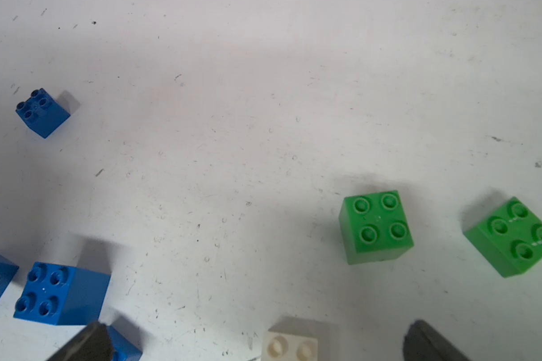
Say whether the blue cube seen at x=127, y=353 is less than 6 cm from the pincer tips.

no

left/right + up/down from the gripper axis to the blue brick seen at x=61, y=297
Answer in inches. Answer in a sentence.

Aligning the claw with the blue brick seen at x=61, y=297 in the end effector's frame takes 4.7 in left and 2.4 in down.

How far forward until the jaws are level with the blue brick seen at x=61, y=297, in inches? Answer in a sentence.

The approach-axis offset between the TCP and the blue brick seen at x=61, y=297 is 2.6 in.

